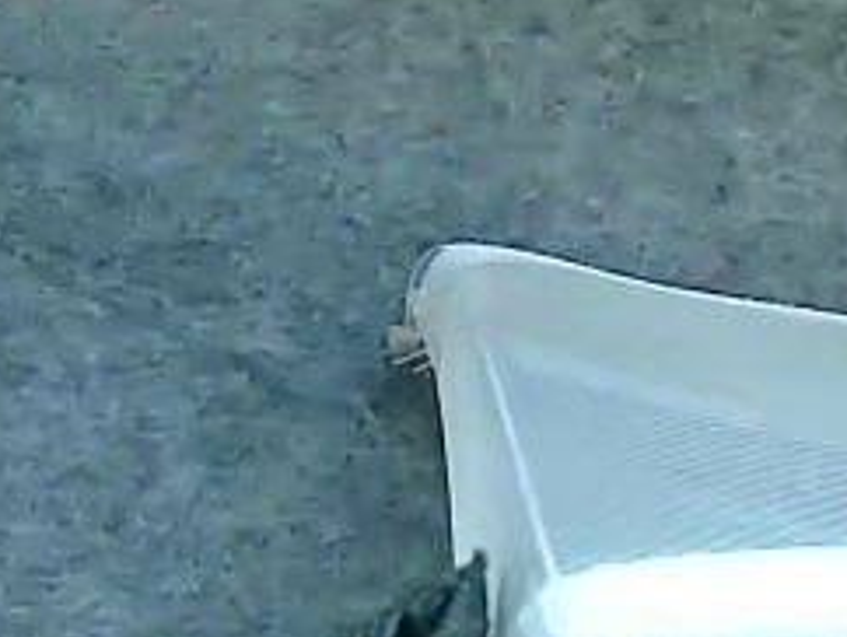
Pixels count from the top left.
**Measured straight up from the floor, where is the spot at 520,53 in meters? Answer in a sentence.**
Relative to the floor, the height of the spot at 520,53 is 0.000 m.

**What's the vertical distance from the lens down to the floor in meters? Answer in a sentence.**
The lens's height over the floor is 0.284 m.

